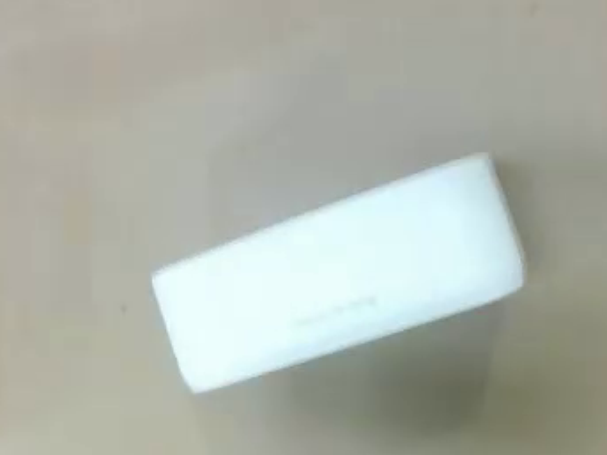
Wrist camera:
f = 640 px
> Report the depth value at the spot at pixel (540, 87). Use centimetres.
26.0 cm
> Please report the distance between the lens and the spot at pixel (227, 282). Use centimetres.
23.0 cm
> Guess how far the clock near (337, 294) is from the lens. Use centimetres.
22.2 cm
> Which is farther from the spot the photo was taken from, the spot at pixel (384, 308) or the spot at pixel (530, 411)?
the spot at pixel (530, 411)
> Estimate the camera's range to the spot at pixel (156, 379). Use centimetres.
31.0 cm
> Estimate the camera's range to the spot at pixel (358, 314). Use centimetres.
22.0 cm
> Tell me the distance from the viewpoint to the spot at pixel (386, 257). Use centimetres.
21.7 cm
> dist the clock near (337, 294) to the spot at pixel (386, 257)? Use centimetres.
2.2 cm
